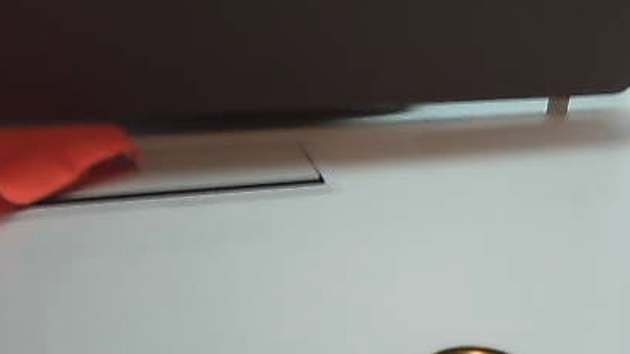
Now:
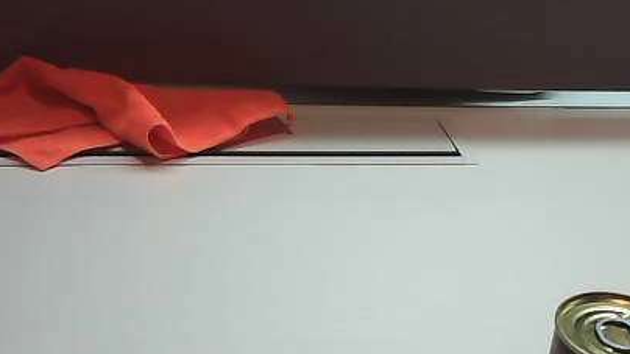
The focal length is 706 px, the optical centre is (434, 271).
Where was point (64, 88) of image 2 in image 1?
out of view
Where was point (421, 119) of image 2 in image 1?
[282, 144]
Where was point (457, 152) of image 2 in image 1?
[320, 179]
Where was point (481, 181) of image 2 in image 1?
[346, 210]
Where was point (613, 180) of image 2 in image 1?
[480, 196]
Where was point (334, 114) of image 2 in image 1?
[187, 145]
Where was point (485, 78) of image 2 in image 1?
[346, 97]
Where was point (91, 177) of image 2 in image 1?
out of view
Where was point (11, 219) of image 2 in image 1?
out of view
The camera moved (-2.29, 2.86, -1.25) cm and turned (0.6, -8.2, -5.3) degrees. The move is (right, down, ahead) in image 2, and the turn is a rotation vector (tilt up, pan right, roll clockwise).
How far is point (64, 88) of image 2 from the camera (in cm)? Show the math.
Match in image 1: out of view, so can't triangulate
Depth ≈ 61.0 cm
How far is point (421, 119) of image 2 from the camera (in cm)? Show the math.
Match in image 1: (282, 144)
Lens distortion: small
Without the rotation = (282, 144) rotated by (-0.6, 8.2, 5.3) degrees = (397, 145)
Disparity in y = 145 - 119 = 26 px
Pixels from centre = 145 - 271 = -126 px
Depth = (focal length × move down - pixels from centre × move ahead) / disparity = (706 × 2.86 - (-126) × (-1.25)) / 26 = (2019.16 - 157.5) / 26 = 1861.66 / 26 = 71.6 cm
